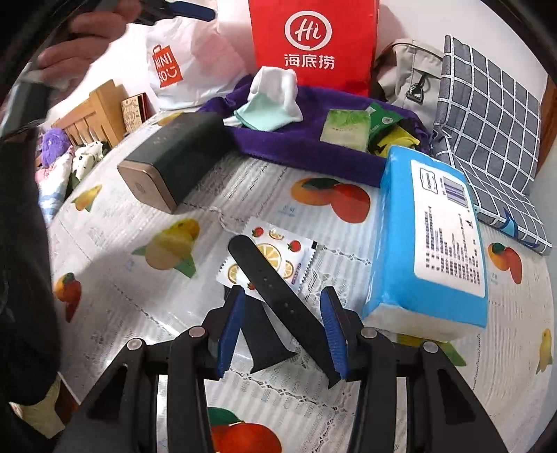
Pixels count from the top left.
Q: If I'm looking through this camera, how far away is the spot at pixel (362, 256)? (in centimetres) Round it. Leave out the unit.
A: 18
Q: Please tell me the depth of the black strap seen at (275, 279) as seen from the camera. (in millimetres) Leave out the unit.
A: 158
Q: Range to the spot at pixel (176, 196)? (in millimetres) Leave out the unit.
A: 206
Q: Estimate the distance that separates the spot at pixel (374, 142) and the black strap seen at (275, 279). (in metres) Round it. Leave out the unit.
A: 0.21
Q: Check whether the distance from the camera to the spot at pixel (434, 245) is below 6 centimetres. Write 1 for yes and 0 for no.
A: 0
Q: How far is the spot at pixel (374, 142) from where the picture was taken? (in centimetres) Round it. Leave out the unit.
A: 23
